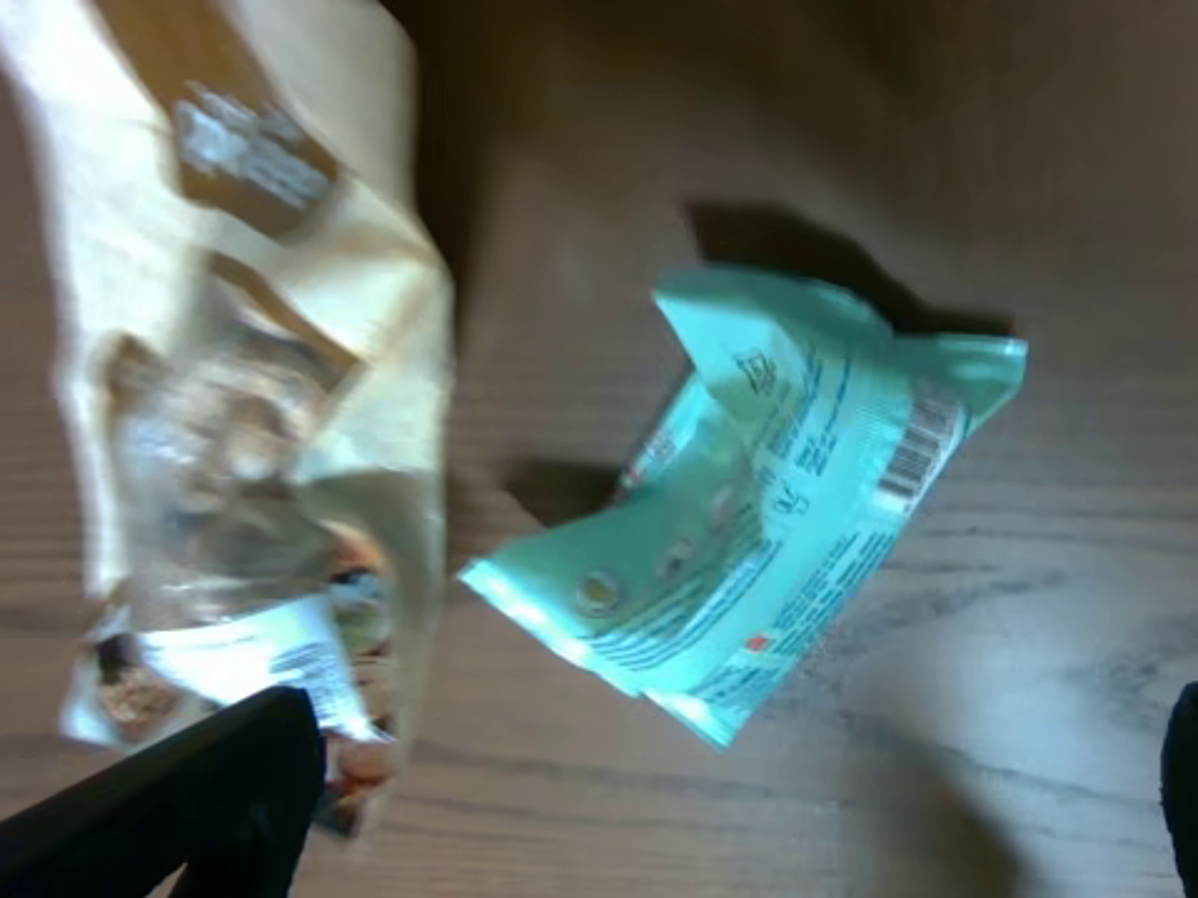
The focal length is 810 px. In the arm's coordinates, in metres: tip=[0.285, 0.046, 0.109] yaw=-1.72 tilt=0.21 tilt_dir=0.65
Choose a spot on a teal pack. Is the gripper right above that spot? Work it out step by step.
Teal pack: at (682, 589)
Spot straight below the gripper: (751, 506)
Gap right in the picture ≈ -0.015 m
Gap up in the picture ≈ -0.022 m
Picture right, in the arm's axes = (cos(yaw), sin(yaw)) = (cos(-1.72), sin(-1.72)) = (-0.149, -0.989)
Picture up, in the arm's axes = (-sin(yaw), cos(yaw)) = (0.989, -0.149)
Move = gap right × picture right + gap up × picture up = -0.015 × (-0.149, -0.989) + (-0.022) × (0.989, -0.149) = (-0.020, 0.018) m
Goal = tip + move = (0.285, 0.046) + (-0.020, 0.018) = (0.265, 0.064) m
Length of the move = √((-0.020)² + 0.018²) = 0.027 m
Lined up (within 0.02 m)? 0.027 ≥ 0.02, so no
